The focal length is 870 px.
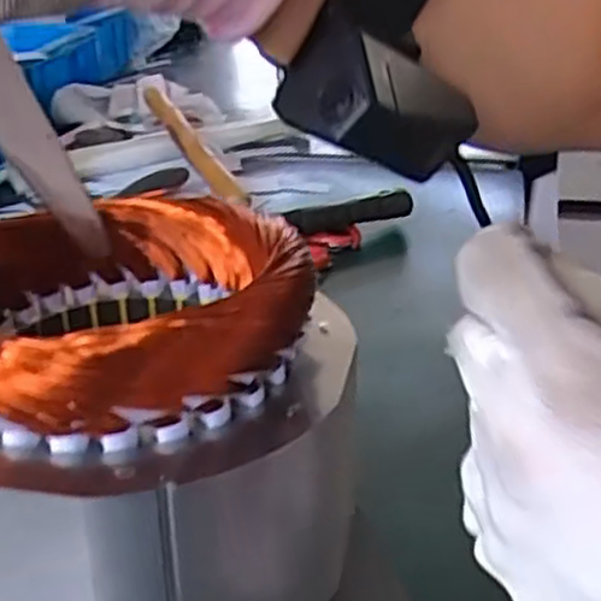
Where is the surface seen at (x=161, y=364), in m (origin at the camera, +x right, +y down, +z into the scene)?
(-0.036, 0.017, 0.226)

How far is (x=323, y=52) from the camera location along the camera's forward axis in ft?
0.83

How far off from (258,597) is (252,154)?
23.82 inches

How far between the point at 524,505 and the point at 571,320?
0.04 meters

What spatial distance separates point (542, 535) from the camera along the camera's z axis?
201 millimetres

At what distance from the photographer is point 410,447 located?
1.407 ft

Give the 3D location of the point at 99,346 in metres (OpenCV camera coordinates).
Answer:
(-0.051, 0.012, 0.220)

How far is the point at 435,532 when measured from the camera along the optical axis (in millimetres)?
375

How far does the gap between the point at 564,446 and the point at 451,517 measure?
19.8 cm

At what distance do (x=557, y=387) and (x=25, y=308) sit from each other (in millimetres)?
192

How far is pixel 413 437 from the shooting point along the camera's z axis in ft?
1.43

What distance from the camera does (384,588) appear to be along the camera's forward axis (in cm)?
32.6

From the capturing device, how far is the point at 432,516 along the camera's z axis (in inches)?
15.13

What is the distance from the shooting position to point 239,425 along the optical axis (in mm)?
251

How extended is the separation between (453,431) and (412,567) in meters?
0.09

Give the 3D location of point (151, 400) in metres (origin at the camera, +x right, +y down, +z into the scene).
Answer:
(-0.039, 0.026, 0.228)

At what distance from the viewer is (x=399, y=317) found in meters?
0.56
